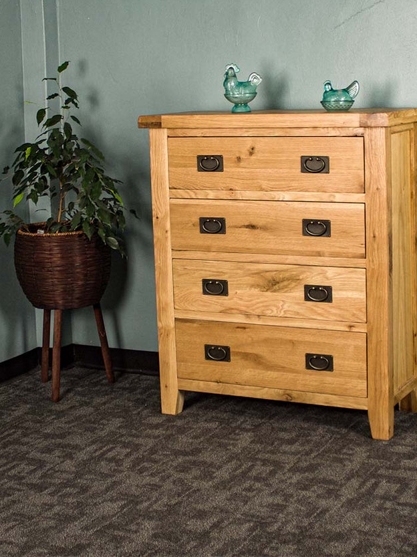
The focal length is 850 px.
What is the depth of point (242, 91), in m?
2.90
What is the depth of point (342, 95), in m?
2.76
